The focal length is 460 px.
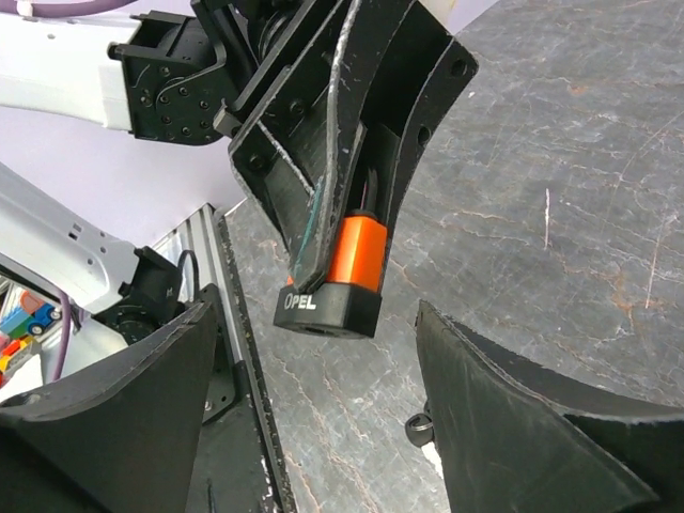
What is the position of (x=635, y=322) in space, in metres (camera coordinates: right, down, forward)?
(0.203, 0.046, 0.328)

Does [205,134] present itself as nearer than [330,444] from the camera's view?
Yes

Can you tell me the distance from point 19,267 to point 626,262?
520 mm

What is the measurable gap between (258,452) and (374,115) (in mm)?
343

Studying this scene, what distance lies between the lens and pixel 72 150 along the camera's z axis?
652 mm

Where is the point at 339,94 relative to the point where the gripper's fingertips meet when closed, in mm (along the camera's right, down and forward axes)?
(7, -77, 21)

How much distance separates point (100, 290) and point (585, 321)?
40.5cm

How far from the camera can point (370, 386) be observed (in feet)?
1.332

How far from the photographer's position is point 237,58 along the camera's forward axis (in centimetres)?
25.9

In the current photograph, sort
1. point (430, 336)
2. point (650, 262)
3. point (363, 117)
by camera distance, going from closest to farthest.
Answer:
point (430, 336) → point (363, 117) → point (650, 262)

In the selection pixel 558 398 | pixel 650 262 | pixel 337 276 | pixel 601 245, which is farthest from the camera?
pixel 601 245

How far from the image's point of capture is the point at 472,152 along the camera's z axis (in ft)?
1.686

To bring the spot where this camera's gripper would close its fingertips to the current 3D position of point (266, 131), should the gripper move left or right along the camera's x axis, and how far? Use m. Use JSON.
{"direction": "left", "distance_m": 0.023}

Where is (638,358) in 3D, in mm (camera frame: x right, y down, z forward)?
(197, 68, 314)

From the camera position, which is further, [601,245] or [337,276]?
[601,245]

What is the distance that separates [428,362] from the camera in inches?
5.23

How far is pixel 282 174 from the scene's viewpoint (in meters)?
0.195

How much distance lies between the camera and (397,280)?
0.462 metres

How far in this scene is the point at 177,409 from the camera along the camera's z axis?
0.106m

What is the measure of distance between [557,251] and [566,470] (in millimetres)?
365

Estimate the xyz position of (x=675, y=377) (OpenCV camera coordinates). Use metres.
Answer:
(0.209, 0.076, 0.298)

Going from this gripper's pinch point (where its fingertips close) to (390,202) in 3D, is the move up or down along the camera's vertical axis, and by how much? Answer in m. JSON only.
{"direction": "up", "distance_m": 0.039}

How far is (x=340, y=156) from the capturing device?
0.549 ft

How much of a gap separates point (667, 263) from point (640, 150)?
0.389ft

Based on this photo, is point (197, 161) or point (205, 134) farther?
point (197, 161)

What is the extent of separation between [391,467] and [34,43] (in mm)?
370

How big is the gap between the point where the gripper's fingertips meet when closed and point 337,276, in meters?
0.016
